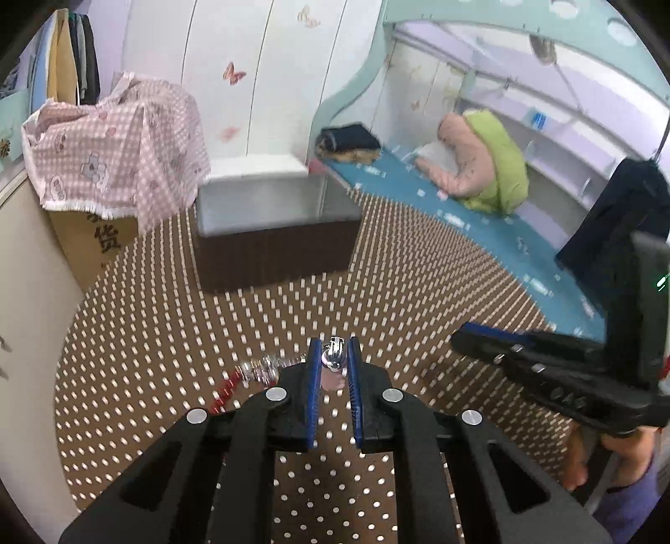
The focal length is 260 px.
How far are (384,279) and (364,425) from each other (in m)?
0.215

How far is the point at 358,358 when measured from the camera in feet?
0.329

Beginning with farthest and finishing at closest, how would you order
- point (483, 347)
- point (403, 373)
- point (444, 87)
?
point (444, 87)
point (403, 373)
point (483, 347)

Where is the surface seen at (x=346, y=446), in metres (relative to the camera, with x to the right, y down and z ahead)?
(0.006, 0.110, 0.148)

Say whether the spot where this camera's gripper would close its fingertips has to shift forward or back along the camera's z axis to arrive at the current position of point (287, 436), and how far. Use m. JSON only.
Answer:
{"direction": "back", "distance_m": 0.066}

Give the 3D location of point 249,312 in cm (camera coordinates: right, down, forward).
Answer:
(-7.5, 2.8, 21.5)

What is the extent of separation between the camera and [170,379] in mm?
153

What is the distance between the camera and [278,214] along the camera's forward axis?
20.3 centimetres

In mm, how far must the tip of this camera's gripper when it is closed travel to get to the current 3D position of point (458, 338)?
89

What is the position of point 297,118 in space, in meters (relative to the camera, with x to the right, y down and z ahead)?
(-0.231, -0.961, 1.303)

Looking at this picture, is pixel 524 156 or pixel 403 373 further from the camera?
pixel 524 156

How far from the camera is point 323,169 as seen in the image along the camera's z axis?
53.89 inches

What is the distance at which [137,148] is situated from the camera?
0.463 m

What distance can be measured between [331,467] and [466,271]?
0.942 ft

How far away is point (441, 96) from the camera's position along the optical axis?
4.911 feet

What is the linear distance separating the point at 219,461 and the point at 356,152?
4.856ft

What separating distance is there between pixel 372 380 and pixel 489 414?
169mm

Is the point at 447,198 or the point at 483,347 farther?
the point at 447,198

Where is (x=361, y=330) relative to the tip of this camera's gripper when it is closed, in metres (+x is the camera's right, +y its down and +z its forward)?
(0.021, 0.008, 0.090)

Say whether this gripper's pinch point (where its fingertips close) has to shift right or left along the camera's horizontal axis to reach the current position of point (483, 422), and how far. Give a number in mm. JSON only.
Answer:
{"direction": "right", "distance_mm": 45}

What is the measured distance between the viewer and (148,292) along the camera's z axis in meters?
0.200

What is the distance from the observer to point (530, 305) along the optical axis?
0.296 meters

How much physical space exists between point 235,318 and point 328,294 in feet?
0.290

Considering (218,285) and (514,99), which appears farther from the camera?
(514,99)

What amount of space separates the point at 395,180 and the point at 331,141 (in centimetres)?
40.4

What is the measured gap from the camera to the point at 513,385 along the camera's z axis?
0.199m

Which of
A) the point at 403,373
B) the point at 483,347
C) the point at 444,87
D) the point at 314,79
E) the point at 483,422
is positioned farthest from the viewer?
the point at 444,87
